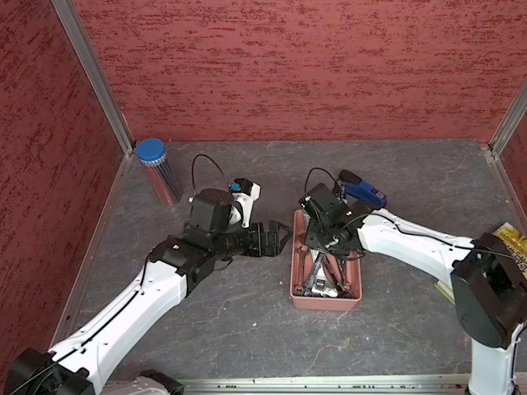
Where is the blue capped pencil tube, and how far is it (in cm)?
(151, 153), 93.7 cm
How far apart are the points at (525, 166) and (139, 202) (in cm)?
112.4
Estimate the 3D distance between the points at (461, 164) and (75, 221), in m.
1.106
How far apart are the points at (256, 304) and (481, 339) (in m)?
0.519
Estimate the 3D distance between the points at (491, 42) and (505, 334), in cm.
78.5
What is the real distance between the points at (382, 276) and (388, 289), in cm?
3.3
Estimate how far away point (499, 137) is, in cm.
122.7
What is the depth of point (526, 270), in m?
0.925
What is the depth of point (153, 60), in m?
1.033
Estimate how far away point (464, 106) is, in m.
1.161
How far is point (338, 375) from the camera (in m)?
0.810
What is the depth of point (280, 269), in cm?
96.6
